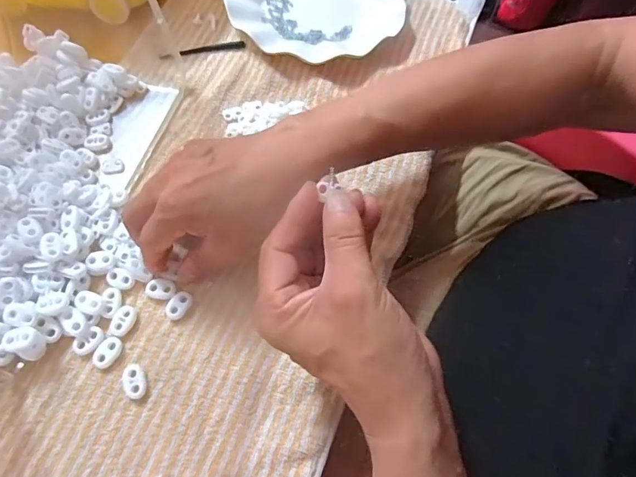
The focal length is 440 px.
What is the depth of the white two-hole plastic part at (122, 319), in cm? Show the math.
Endpoints: (131, 305), (115, 336)
Physical size: about 2.6 cm
Apparent size = sqrt((131 - 115)^2 + (336 - 305)^2) = 35 px
Distance from the camera = focal length * physical size / apparent size = 440 * 2.6 / 35 = 32.7 cm
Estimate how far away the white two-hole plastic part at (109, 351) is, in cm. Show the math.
Endpoints: (118, 338), (96, 368)
Physical size: about 2.7 cm
Apparent size = sqrt((118 - 96)^2 + (368 - 338)^2) = 37 px
Distance from the camera = focal length * physical size / apparent size = 440 * 2.7 / 37 = 32.1 cm
